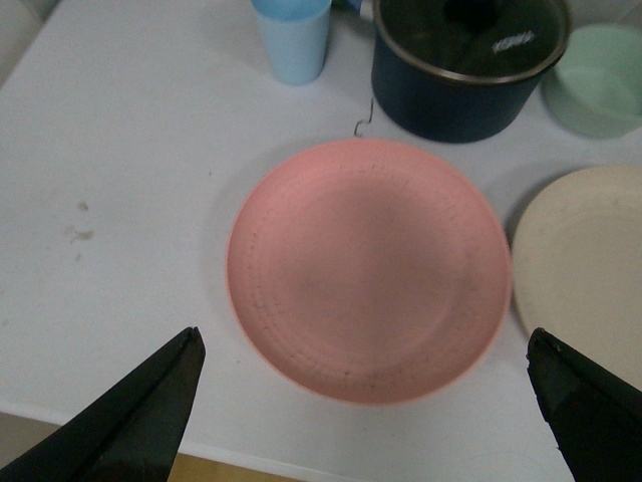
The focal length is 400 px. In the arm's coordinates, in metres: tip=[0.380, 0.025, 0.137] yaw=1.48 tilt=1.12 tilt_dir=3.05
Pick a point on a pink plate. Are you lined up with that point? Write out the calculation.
Pink plate: at (368, 258)
Spot straight below the gripper: (323, 452)
Error right in the picture ~ 0.041 m
Error up in the picture ~ 0.160 m
Picture right, in the arm's axes = (cos(yaw), sin(yaw)) = (cos(1.48), sin(1.48)) = (0.091, 0.996)
Picture up, in the arm's axes = (-sin(yaw), cos(yaw)) = (-0.996, 0.091)
Move = error right * picture right + error up * picture up = 0.041 * (0.091, 0.996) + 0.160 * (-0.996, 0.091) = (-0.156, 0.055) m
New position = tip + move = (0.380, 0.025) + (-0.156, 0.055) = (0.224, 0.080) m
Length of the move = sqrt((-0.156)**2 + 0.055**2) = 0.165 m
Lined up (within 0.02 m)? 0.165 >= 0.02, so no
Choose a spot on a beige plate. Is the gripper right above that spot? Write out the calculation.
Beige plate: at (578, 238)
Spot straight below the gripper: (323, 452)
Error right in the picture ~ 0.240 m
Error up in the picture ~ 0.179 m
Picture right, in the arm's axes = (cos(yaw), sin(yaw)) = (cos(1.48), sin(1.48)) = (0.091, 0.996)
Picture up, in the arm's axes = (-sin(yaw), cos(yaw)) = (-0.996, 0.091)
Move = error right * picture right + error up * picture up = 0.240 * (0.091, 0.996) + 0.179 * (-0.996, 0.091) = (-0.156, 0.255) m
New position = tip + move = (0.380, 0.025) + (-0.156, 0.255) = (0.224, 0.280) m
Length of the move = sqrt((-0.156)**2 + 0.255**2) = 0.299 m
Lined up (within 0.02 m)? 0.299 >= 0.02, so no
